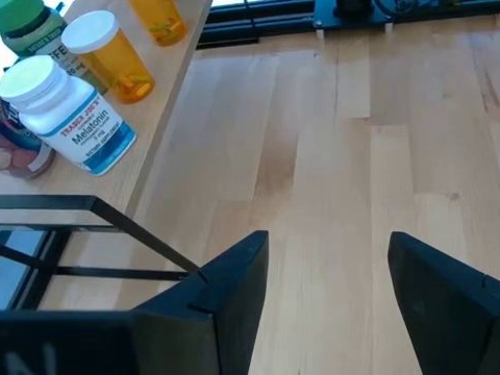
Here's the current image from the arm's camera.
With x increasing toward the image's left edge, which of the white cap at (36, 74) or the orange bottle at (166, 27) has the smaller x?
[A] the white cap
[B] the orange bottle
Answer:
B
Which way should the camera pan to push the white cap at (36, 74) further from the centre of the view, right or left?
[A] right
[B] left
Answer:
A
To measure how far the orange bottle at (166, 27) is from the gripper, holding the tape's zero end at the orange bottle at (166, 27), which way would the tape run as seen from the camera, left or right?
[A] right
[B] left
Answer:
A
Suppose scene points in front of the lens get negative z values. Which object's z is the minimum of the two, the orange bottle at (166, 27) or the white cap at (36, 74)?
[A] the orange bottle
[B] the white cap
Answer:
A
